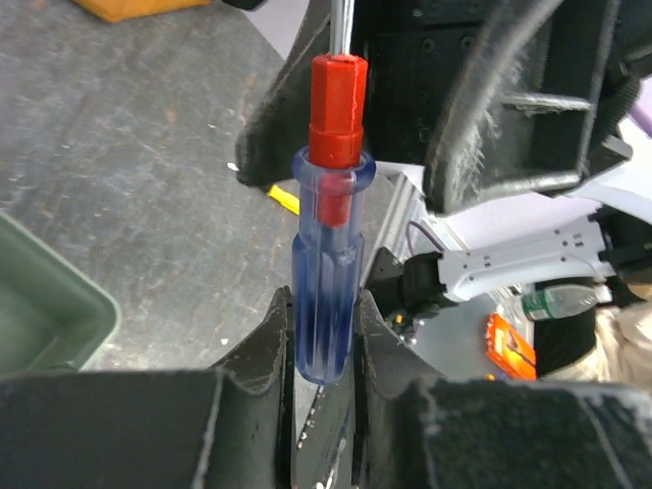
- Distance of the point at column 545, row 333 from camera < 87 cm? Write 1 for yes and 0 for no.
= 0
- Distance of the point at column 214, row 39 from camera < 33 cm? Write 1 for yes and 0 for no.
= 0
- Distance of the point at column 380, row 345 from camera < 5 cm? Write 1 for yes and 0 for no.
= 0
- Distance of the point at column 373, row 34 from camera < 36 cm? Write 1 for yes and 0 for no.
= 1
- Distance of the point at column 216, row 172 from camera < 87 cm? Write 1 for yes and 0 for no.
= 1
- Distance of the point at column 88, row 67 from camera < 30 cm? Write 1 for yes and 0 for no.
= 0
